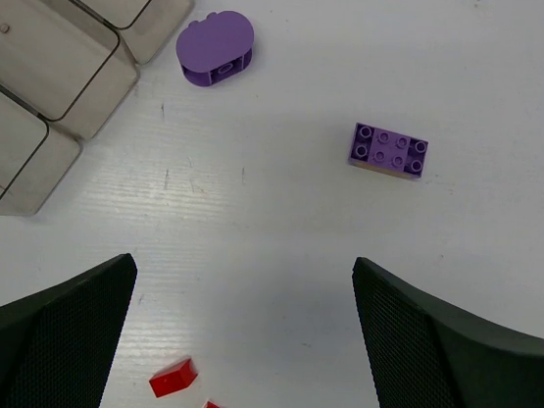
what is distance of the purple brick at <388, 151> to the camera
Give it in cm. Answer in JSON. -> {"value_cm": 31.7}
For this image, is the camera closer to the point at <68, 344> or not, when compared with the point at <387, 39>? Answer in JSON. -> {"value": true}
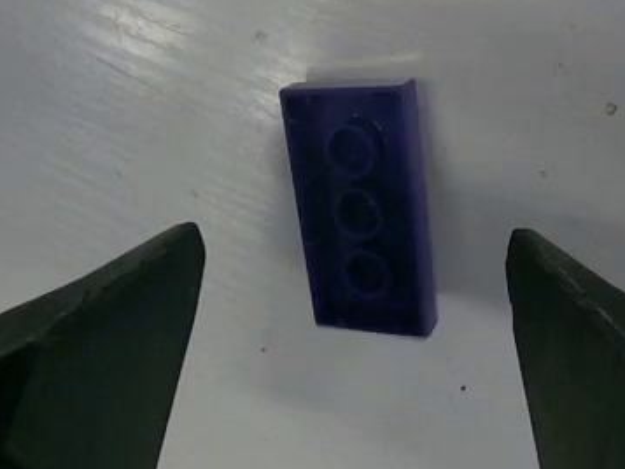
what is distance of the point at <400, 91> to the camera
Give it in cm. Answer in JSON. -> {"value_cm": 15.2}
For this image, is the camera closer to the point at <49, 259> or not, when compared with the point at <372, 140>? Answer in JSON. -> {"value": false}
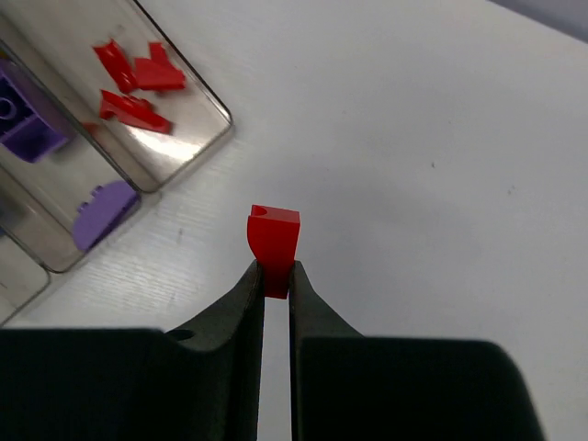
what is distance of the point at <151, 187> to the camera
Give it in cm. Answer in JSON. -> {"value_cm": 28.6}
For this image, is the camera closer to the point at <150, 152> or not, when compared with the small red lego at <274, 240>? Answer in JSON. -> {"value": false}
